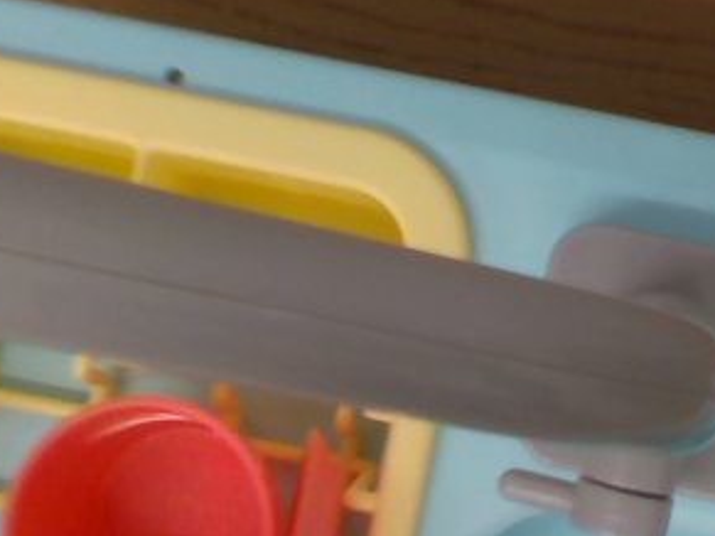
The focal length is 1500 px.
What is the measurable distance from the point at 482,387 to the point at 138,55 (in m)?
0.199

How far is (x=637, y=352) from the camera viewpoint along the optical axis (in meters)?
0.163

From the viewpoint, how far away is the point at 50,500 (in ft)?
1.141

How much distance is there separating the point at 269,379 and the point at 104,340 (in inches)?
0.63

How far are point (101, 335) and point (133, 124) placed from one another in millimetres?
188

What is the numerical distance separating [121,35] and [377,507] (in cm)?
11.6

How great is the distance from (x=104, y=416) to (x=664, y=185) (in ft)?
0.436

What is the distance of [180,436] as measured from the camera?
0.371 metres

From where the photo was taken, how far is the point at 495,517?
12.27 inches

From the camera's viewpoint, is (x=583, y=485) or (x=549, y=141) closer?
(x=583, y=485)

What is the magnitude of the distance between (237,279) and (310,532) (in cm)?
15.9

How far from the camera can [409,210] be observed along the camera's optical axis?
1.033 ft

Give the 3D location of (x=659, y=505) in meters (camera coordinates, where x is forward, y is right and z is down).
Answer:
(0.260, 0.053, 0.042)

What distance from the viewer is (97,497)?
0.369m

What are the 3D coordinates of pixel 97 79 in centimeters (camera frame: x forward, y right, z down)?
(32.9, -5.5, -4.0)

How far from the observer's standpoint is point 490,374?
0.495ft

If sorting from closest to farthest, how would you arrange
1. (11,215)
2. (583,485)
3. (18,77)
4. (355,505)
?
1. (11,215)
2. (583,485)
3. (355,505)
4. (18,77)

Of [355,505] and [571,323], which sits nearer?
[571,323]

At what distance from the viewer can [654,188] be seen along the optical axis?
0.312m

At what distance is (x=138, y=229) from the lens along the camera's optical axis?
0.465 ft

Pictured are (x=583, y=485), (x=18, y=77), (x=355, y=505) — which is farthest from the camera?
(x=18, y=77)

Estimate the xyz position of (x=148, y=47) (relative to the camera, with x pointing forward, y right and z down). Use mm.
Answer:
(332, -45, -47)
